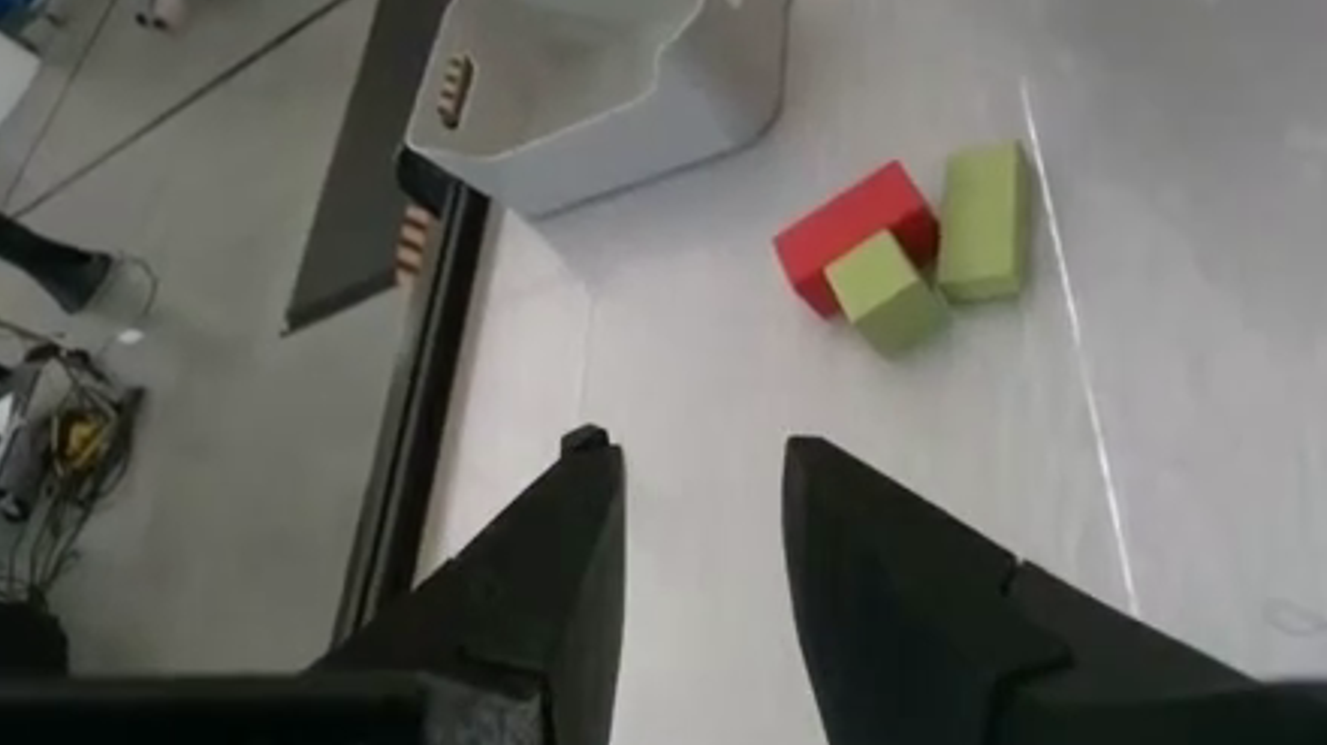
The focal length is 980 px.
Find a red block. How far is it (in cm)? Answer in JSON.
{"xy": [882, 206], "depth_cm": 38.1}
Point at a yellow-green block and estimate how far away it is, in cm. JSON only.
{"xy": [894, 306], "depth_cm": 36.3}
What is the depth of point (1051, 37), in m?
0.417
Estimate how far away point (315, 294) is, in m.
2.596
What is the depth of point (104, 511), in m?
2.743
